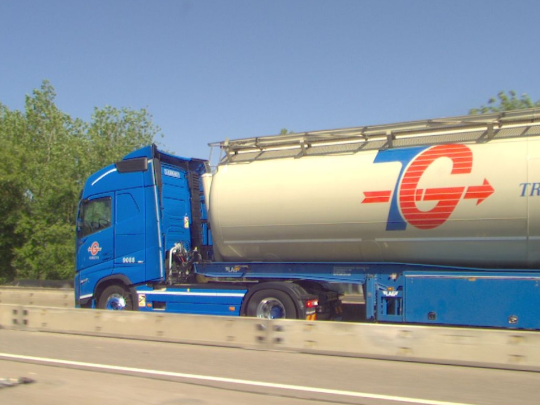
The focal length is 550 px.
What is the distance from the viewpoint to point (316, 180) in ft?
33.6

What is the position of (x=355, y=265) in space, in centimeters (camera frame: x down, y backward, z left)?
(113, -1027, -159)

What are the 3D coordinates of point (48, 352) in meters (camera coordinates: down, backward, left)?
(2.36, -8.65, 3.65)

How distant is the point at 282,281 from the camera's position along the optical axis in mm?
11094

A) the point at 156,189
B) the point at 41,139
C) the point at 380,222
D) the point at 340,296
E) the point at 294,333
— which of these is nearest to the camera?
the point at 294,333

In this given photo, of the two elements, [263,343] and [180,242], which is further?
[180,242]

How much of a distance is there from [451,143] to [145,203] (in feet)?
20.4

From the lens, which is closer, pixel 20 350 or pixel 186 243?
pixel 20 350

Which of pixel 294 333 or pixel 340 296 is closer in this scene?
pixel 294 333

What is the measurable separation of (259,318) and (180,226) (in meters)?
2.95

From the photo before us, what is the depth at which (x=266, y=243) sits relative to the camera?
35.5 feet

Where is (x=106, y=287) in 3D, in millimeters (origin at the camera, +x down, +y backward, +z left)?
(1837, -11971, 3662)

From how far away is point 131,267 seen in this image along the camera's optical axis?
38.5ft

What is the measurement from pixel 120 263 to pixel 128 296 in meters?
0.72

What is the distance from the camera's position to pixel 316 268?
418 inches

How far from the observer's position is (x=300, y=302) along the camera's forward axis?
1021cm

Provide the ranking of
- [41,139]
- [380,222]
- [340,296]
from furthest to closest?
[41,139]
[340,296]
[380,222]

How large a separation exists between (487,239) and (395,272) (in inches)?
65.3

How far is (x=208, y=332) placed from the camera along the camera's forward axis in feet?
31.4

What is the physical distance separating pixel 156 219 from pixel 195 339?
9.86 ft

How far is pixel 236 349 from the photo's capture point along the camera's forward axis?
366 inches

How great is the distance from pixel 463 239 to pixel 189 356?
4.86 metres

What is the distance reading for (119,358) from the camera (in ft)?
26.8
